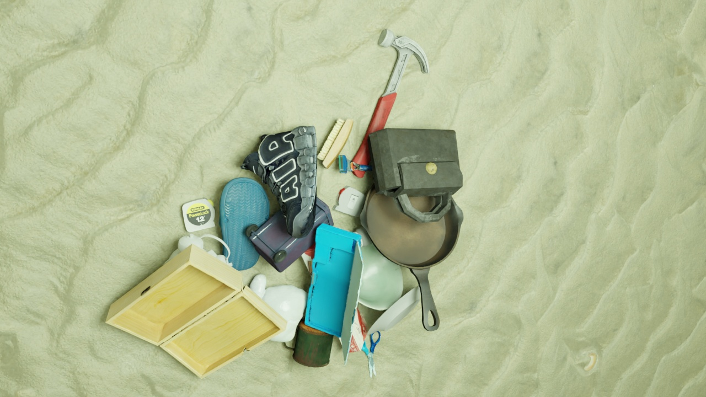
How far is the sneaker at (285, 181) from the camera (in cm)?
98.8
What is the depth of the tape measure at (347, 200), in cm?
112.9
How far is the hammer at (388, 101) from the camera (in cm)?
110.6
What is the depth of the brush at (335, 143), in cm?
107.9
